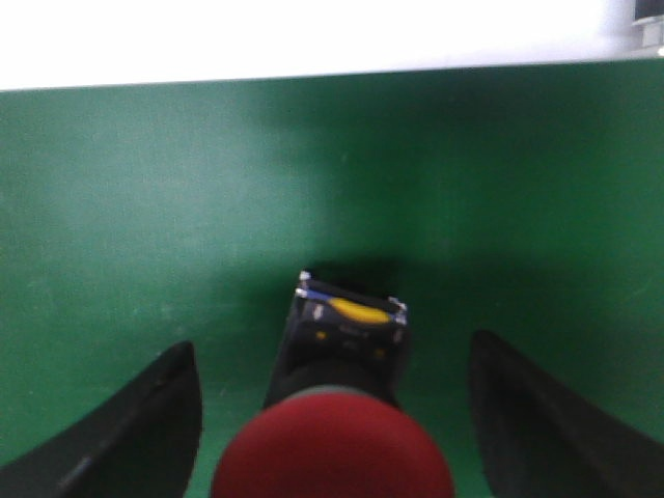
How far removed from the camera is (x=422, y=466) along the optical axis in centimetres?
8.0

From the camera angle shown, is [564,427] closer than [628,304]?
Yes

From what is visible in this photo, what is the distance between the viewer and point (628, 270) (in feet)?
0.47

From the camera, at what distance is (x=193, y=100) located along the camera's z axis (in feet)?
0.44

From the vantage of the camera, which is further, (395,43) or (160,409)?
(395,43)

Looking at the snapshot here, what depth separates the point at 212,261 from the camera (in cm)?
14.4

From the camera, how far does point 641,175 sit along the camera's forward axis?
5.48 inches

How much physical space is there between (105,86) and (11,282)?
2.46 inches

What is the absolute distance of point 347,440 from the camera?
0.08 metres

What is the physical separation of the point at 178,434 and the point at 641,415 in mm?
132

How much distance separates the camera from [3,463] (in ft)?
0.51

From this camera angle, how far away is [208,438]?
154mm

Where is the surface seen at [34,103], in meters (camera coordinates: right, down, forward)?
(-0.080, -0.036, 0.136)

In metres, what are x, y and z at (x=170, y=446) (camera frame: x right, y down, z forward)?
(-0.031, 0.039, 0.095)

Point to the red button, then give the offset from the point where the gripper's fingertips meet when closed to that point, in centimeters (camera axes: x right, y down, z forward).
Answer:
(335,457), offset (-0.1, 0.2, -3.8)

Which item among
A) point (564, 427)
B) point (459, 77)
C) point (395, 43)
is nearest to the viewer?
point (564, 427)

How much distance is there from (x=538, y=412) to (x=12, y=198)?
141 mm

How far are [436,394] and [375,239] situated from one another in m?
0.05
